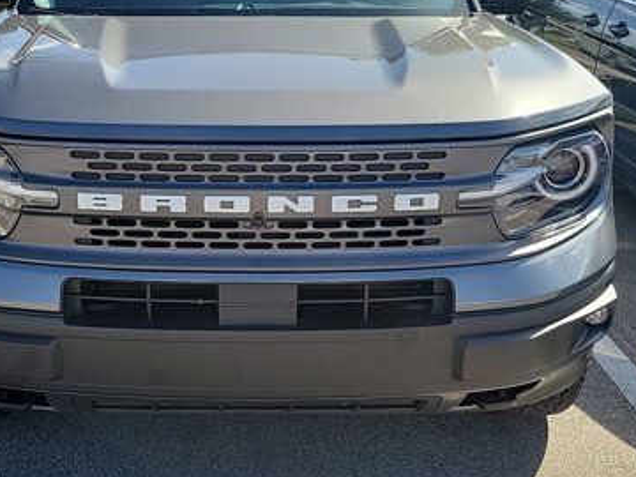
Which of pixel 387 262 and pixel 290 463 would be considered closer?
pixel 387 262

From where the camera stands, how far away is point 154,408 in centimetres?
214

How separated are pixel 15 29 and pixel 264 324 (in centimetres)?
147

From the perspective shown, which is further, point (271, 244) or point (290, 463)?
point (290, 463)

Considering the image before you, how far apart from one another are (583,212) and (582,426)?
1084 mm

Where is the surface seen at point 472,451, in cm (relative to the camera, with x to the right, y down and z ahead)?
(51, 70, 285)

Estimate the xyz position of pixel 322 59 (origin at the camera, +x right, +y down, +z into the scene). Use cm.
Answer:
(1, -52, 238)

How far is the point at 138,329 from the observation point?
1.98 metres

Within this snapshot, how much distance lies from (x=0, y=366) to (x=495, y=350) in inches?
48.3

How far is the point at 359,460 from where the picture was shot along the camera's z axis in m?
2.77

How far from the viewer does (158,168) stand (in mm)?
1954

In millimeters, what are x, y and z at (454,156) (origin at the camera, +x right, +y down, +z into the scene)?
(332, -202, 2054)

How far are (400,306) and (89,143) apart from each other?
0.86m

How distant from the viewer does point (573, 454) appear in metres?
2.86

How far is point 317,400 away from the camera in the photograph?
82.8 inches

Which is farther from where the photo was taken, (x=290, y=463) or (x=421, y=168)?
(x=290, y=463)

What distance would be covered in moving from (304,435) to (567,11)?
376 centimetres

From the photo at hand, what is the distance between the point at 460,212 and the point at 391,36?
2.80ft

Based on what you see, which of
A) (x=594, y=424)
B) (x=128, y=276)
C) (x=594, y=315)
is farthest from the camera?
(x=594, y=424)

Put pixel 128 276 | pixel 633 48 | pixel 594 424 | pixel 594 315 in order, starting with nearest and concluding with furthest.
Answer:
pixel 128 276
pixel 594 315
pixel 594 424
pixel 633 48

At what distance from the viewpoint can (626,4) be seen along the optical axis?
4792 mm

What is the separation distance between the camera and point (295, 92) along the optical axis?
82.9 inches

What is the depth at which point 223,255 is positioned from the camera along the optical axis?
199 centimetres
